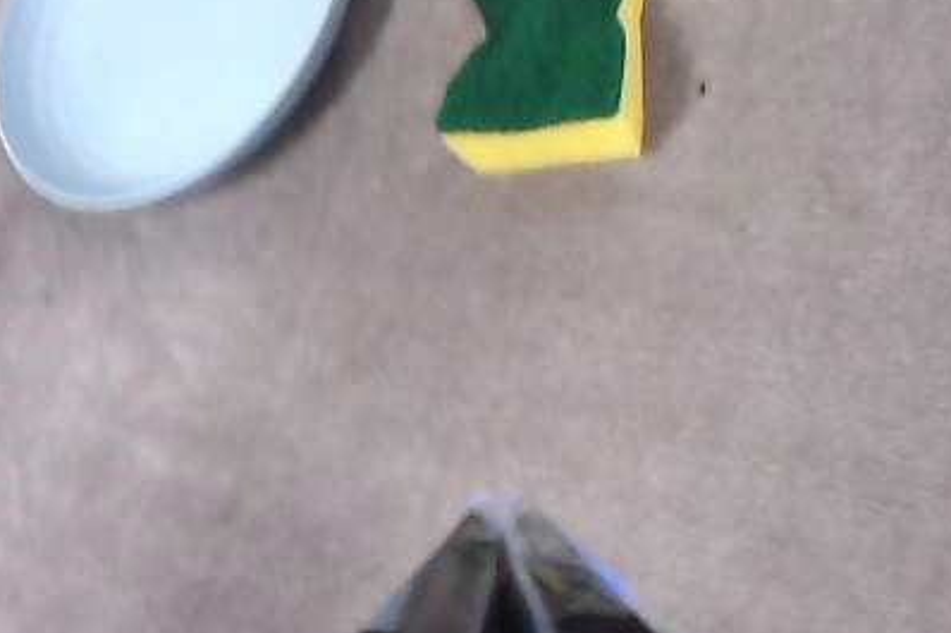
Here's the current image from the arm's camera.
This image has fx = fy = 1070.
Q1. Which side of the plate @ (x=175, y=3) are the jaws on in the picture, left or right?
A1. right

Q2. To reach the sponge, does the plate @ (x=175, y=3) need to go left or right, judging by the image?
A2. right

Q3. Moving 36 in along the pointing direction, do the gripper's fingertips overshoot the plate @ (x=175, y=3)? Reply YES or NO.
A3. YES

